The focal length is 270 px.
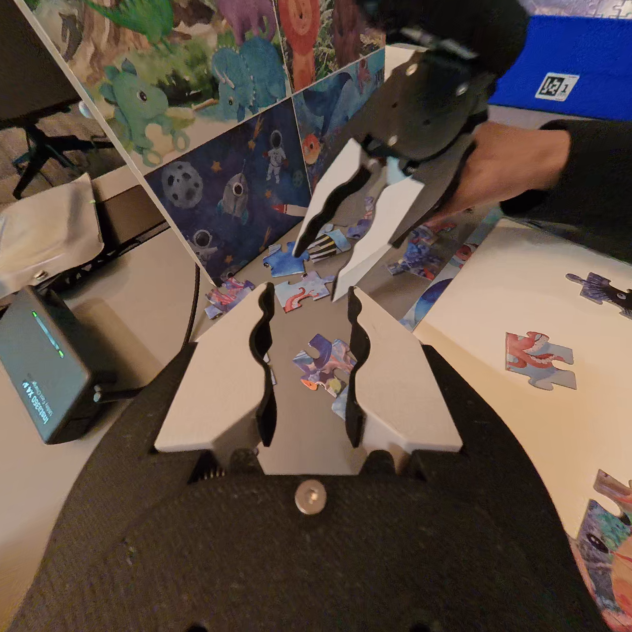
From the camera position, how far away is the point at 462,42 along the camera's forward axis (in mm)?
128

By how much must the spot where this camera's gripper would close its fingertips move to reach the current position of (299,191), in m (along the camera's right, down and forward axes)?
(-0.018, -0.120, 0.135)

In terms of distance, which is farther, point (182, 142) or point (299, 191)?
point (299, 191)

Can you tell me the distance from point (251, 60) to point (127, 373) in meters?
0.263

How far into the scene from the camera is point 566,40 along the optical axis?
0.351 meters

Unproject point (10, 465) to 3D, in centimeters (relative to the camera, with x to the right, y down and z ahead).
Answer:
(-21.5, 10.5, 18.6)

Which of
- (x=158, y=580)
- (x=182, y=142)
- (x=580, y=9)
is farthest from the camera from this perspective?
(x=580, y=9)

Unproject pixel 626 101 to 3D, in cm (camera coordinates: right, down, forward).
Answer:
(43.6, -30.1, 37.3)

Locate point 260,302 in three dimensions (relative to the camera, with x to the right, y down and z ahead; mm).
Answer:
(-25, -6, 118)

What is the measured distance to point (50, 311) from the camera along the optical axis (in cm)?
20.6

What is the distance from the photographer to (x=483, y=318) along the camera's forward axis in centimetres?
23.2

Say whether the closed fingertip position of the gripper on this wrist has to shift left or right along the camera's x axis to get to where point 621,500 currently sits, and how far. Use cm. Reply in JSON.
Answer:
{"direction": "right", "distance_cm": 18.6}

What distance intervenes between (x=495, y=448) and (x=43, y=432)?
256 millimetres

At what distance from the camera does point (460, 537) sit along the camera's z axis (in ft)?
0.148

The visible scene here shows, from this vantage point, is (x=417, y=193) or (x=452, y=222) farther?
(x=452, y=222)

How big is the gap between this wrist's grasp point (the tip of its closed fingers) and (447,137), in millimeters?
118

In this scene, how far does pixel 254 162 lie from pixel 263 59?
70 millimetres

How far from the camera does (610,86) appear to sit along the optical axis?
0.367m

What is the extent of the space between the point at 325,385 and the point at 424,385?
13.5cm

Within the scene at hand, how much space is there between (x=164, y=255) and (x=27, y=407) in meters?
0.171

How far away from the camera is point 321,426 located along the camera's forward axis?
192mm

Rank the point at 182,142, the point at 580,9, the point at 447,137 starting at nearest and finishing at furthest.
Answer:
the point at 447,137 < the point at 182,142 < the point at 580,9

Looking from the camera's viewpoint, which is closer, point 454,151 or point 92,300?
point 454,151

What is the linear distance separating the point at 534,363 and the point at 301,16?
1.087ft

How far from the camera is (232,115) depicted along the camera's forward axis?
0.205 meters

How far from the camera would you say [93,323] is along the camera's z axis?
9.73 inches

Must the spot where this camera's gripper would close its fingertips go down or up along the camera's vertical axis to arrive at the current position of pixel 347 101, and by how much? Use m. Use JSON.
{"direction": "up", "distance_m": 0.216}
